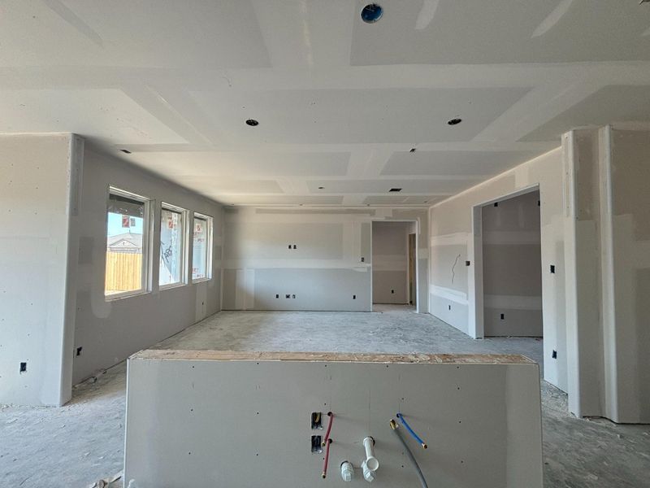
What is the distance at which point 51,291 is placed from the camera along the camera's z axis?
2314 millimetres

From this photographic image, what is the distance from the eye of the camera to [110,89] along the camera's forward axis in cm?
169

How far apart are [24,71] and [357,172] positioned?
2923mm

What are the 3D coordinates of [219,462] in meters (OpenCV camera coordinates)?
(-0.49, 1.02, 1.22)

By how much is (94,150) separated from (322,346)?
3.52m

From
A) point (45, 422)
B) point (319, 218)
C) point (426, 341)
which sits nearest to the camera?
point (45, 422)

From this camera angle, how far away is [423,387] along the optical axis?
3.98 feet

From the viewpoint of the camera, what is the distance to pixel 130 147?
8.80 ft

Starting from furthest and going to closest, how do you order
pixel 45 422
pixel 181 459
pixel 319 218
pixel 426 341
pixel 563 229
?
pixel 319 218 > pixel 426 341 > pixel 563 229 > pixel 45 422 > pixel 181 459

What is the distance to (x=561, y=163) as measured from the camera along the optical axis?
263 centimetres

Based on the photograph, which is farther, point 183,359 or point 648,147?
point 648,147

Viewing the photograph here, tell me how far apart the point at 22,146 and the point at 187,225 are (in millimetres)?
2357

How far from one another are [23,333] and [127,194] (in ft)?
5.77

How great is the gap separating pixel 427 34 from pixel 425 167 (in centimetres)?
213

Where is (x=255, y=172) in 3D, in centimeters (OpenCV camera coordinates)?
(-92, -95, 345)

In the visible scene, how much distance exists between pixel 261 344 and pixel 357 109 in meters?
3.27

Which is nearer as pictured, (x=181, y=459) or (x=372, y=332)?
(x=181, y=459)

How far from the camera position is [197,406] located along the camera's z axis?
123 centimetres

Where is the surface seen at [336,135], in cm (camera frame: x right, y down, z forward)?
(11, -97, 235)

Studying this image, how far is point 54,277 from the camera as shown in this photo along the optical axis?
2326mm

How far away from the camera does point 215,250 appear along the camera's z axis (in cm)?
579

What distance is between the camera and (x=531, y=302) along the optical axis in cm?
428

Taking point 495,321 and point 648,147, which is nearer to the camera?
point 648,147
